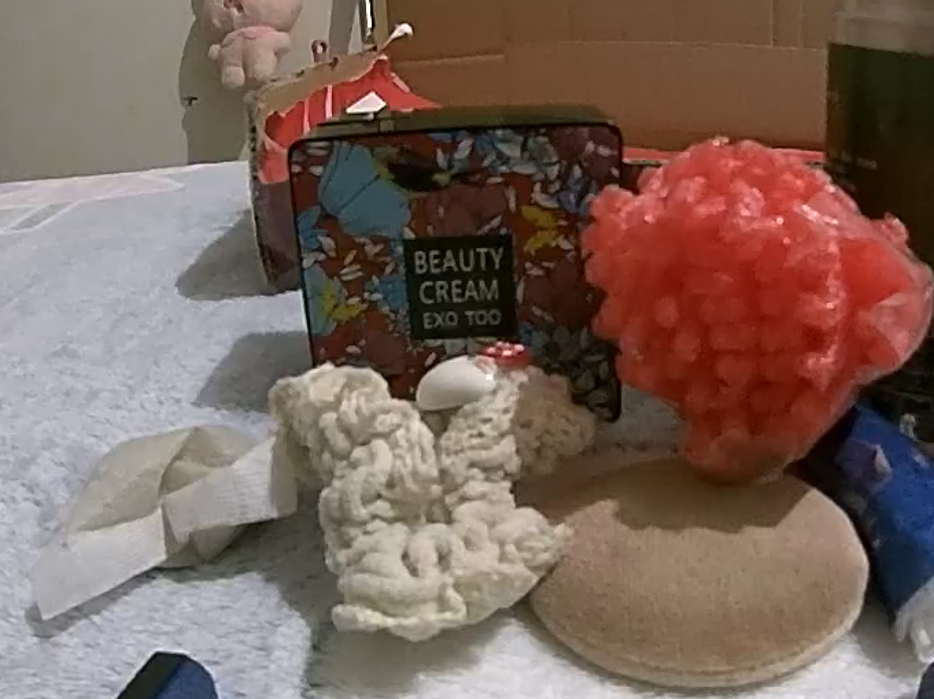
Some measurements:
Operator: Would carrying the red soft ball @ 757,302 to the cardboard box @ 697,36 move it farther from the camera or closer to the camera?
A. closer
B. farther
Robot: B
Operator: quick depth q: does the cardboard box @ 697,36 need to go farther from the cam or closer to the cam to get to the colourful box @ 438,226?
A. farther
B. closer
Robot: B
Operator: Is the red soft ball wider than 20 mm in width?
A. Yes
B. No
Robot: A
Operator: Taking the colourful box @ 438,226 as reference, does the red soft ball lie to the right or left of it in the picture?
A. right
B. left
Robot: A
